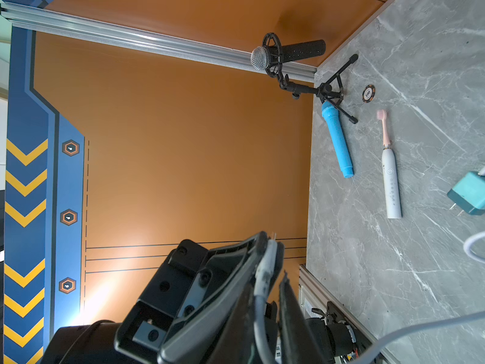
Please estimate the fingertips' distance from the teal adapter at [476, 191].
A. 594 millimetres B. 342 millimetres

B. 342 millimetres

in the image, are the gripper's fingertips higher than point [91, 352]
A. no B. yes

B. yes

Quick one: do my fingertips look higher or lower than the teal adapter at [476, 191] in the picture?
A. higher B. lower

B. lower

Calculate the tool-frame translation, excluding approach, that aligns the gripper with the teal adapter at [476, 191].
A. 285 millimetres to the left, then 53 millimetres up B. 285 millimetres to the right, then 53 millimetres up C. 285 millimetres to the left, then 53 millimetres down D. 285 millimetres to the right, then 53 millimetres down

D. 285 millimetres to the right, then 53 millimetres down

